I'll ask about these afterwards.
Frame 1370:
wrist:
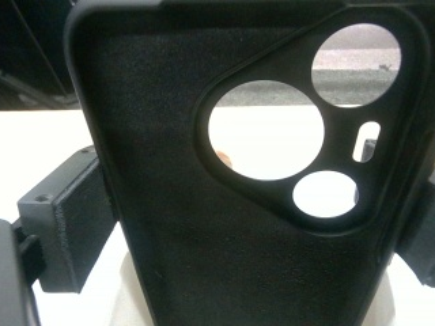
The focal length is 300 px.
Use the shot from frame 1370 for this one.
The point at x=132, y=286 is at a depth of 199 mm.
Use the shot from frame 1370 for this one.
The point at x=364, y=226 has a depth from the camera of 80 mm.
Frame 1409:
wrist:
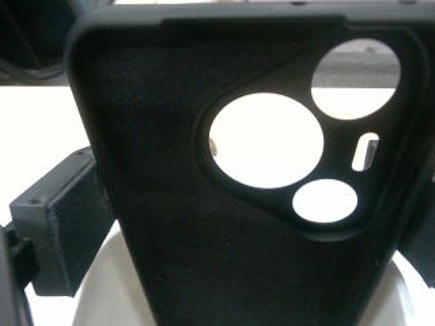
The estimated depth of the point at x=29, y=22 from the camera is 1160 mm.
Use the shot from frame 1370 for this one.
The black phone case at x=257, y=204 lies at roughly 79 mm from the camera.
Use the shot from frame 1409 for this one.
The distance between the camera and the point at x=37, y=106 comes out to 315 mm.
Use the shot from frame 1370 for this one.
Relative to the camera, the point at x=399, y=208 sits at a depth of 77 mm.
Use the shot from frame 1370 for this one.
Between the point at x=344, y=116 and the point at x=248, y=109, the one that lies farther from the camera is the point at x=248, y=109.
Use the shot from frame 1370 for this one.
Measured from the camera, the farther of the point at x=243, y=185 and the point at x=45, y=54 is the point at x=45, y=54.
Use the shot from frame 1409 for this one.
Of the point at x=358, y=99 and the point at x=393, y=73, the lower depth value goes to the point at x=358, y=99.
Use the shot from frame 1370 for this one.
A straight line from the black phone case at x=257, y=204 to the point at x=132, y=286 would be 156 mm long.
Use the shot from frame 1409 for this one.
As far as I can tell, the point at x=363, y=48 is 1316 mm from the camera.
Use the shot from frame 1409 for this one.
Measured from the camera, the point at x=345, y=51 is 1312 mm away.
